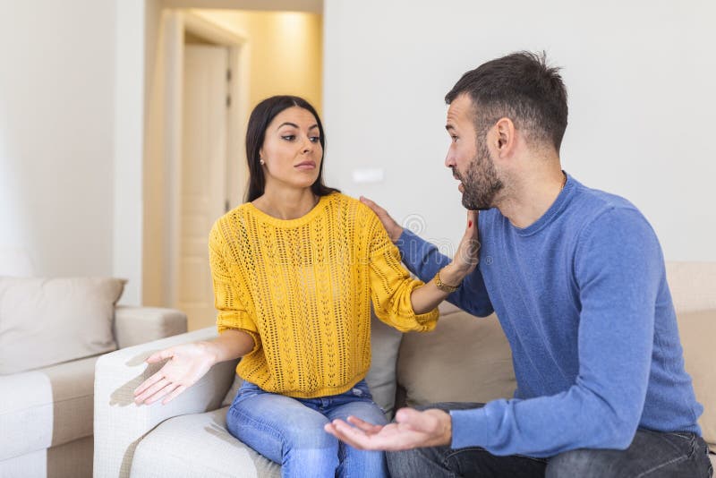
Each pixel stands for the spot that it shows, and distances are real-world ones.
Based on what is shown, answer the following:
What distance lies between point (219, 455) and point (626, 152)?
2549 millimetres

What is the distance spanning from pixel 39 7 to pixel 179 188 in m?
1.65

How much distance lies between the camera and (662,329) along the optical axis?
4.12 ft

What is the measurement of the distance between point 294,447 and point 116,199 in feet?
9.63

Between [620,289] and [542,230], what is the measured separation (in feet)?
0.84

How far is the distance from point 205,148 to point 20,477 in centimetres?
361

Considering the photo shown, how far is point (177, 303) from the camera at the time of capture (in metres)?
4.99

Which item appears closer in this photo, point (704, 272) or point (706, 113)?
point (704, 272)

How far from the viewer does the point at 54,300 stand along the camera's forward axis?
2.52 meters

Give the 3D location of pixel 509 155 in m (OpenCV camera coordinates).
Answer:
(0.28, -0.16, 1.33)

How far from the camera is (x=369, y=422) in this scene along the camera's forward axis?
5.20 ft

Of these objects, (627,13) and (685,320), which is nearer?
(685,320)

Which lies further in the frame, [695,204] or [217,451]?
[695,204]

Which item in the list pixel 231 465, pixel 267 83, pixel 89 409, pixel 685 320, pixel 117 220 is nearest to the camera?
pixel 231 465

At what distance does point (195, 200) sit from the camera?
17.5ft

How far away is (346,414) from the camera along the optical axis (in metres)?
1.64

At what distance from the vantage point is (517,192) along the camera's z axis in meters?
1.35

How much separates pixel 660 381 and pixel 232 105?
4641mm

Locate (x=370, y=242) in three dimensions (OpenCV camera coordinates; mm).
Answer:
(31, 8, 1816)

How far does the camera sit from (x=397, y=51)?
3721 millimetres

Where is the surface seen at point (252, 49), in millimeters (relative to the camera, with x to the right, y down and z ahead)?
(-836, -1506, 5688)

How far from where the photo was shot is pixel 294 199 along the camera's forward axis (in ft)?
6.08

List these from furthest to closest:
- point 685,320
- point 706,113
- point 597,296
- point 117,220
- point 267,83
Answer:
1. point 267,83
2. point 117,220
3. point 706,113
4. point 685,320
5. point 597,296
